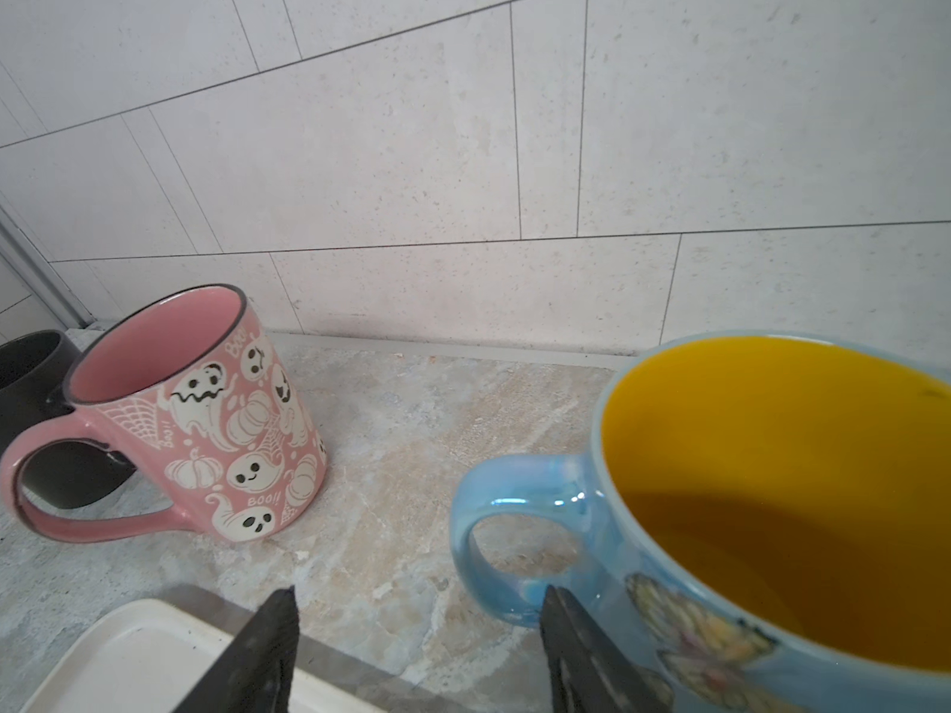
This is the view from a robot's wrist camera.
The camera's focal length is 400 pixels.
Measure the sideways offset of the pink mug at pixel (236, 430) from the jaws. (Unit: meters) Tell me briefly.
0.090m left or so.
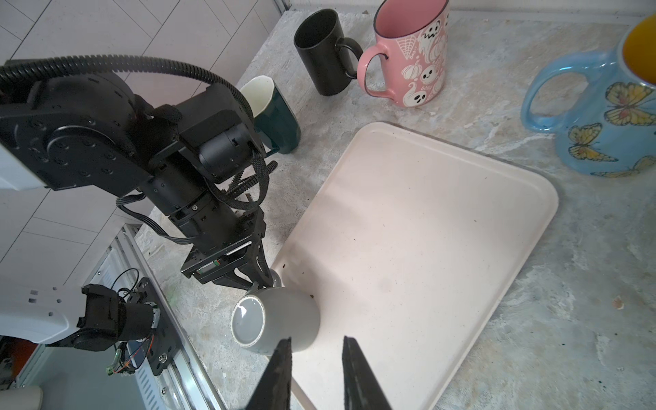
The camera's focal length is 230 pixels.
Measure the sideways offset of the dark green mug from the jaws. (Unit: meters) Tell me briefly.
0.075m left or so.
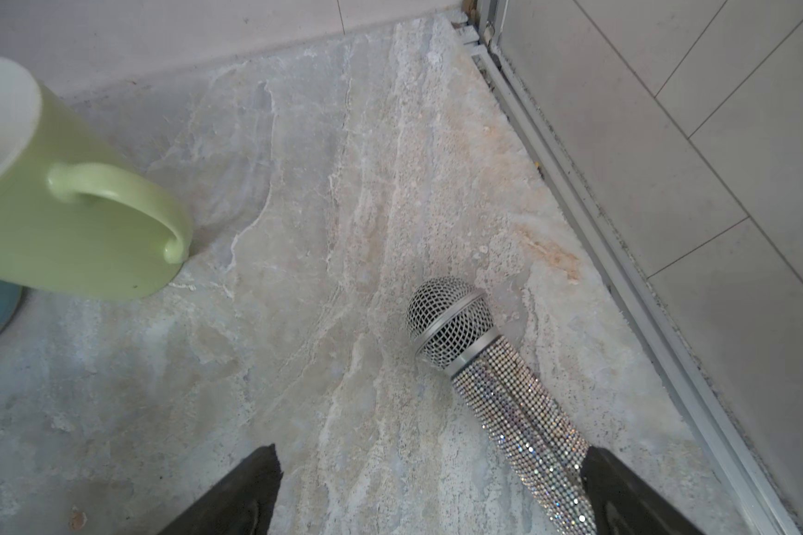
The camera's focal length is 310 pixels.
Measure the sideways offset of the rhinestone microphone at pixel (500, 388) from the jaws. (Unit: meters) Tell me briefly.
0.033m right or so.
